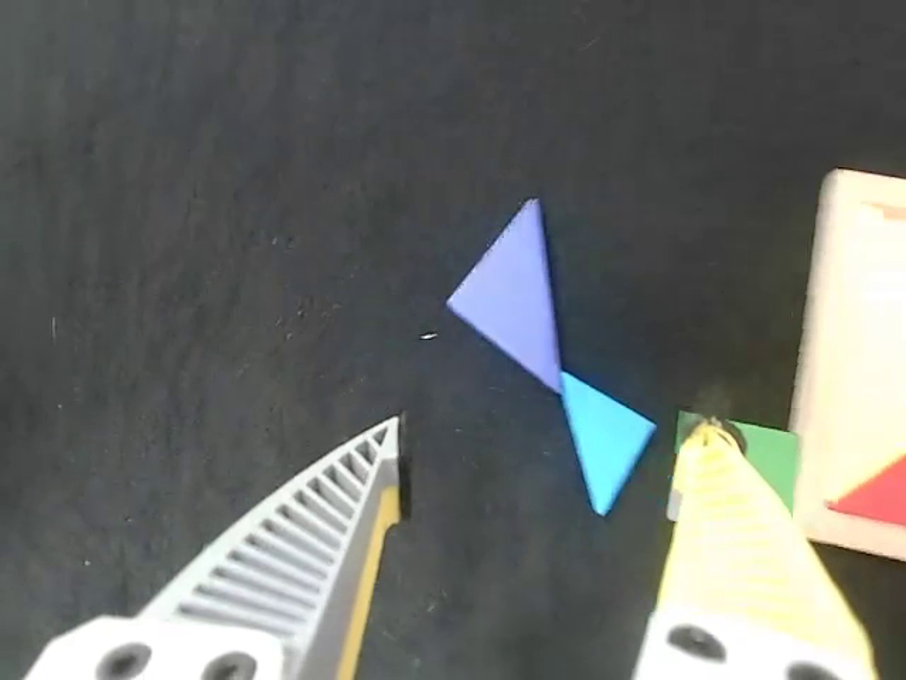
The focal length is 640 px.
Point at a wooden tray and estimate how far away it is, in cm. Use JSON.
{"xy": [845, 284], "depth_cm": 21.0}
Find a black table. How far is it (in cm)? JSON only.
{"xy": [214, 170], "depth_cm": 23.5}
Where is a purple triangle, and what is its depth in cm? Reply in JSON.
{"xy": [513, 291], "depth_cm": 21.7}
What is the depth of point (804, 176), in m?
0.219
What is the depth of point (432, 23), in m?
0.235
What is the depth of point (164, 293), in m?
0.232
